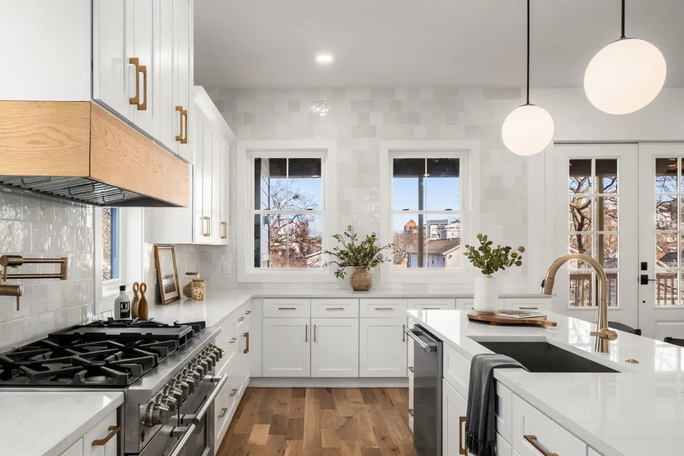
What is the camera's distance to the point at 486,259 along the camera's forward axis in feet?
8.70

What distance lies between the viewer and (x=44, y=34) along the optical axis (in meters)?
1.25

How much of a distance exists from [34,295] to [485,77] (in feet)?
13.4

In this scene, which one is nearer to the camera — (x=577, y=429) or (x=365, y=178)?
(x=577, y=429)

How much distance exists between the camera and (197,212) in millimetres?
3281

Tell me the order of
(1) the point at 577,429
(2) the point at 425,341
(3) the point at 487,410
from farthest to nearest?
(2) the point at 425,341, (3) the point at 487,410, (1) the point at 577,429

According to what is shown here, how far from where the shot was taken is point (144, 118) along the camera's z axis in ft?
5.52

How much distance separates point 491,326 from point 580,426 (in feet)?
4.53

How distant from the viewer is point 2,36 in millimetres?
1245

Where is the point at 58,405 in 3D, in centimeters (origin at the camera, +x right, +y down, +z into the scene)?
(-73, 45, 115)

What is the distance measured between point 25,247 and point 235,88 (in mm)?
3261

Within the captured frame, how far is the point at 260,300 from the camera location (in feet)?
13.8

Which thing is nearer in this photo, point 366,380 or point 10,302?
point 10,302

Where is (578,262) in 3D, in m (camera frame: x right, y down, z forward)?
(2.35, 0.35, 4.86)

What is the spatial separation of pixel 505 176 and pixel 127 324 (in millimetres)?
3860

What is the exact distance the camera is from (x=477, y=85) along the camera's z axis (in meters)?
4.74

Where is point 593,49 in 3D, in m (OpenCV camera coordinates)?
(2.02, -1.43, 3.96)

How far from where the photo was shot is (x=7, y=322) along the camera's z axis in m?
1.66

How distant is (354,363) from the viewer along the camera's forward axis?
13.9 feet

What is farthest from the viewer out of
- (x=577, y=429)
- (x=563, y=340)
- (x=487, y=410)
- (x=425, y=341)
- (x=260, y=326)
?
(x=260, y=326)

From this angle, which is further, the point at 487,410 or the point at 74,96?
the point at 487,410

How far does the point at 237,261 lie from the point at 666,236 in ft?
14.0

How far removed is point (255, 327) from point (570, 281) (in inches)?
124
